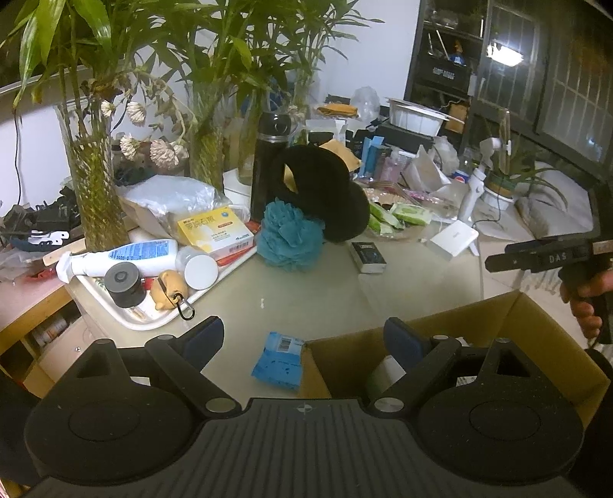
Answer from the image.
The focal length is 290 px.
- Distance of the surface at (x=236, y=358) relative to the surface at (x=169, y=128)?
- Around 27.0 centimetres
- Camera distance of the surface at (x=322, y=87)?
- Around 143.8 centimetres
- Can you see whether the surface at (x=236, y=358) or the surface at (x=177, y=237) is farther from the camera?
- The surface at (x=177, y=237)
